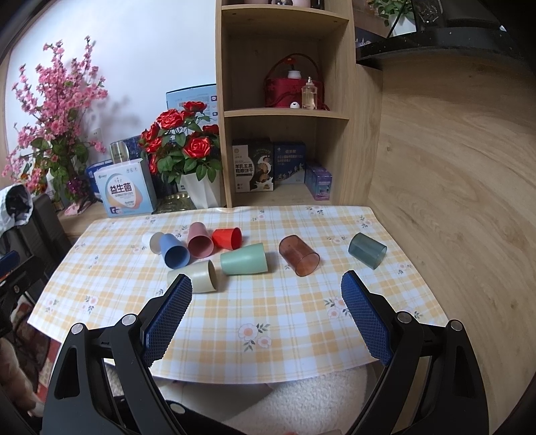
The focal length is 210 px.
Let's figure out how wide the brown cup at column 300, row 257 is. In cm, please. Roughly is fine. Around 6 centimeters.
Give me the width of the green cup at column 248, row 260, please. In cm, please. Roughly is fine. Around 6 centimeters.
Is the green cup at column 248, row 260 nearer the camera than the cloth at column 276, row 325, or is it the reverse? The cloth.
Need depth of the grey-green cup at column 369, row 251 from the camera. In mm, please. Around 486 millimeters.
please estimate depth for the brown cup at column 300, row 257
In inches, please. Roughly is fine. Around 18 inches.
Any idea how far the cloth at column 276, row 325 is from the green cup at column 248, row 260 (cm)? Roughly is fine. Around 16 centimeters.
